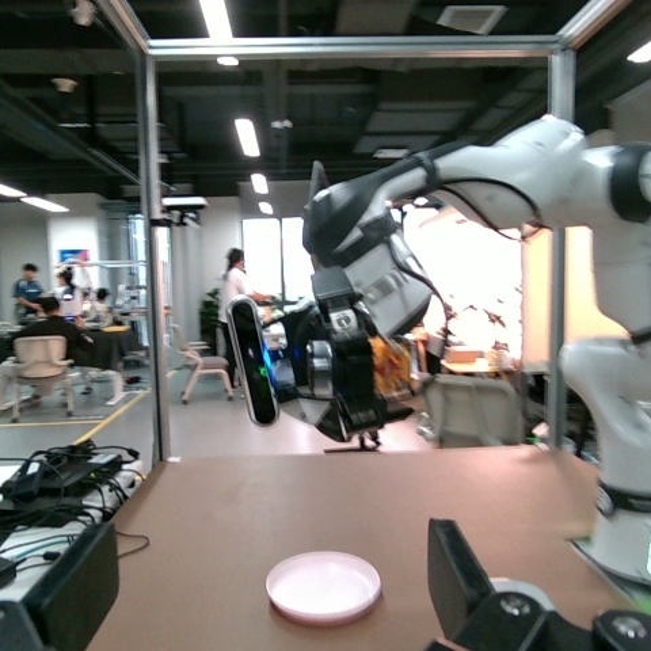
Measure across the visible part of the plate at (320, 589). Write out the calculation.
Real size ≈ 18.4 cm
Edge pixels: (266, 587), (380, 587)
Size in the image = 380 − 266 = 114 px
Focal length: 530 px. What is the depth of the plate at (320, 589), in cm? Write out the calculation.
Depth = focal length × real size / size in the image = 530 × 18.4 / 114 = 85.5 cm
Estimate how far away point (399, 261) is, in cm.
58.2
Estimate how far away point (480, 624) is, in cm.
10.0
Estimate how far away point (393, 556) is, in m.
0.963
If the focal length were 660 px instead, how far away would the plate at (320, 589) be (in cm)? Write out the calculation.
Depth = focal length × real size / size in the image = 660 × 18.4 / 114 = 106.5 cm
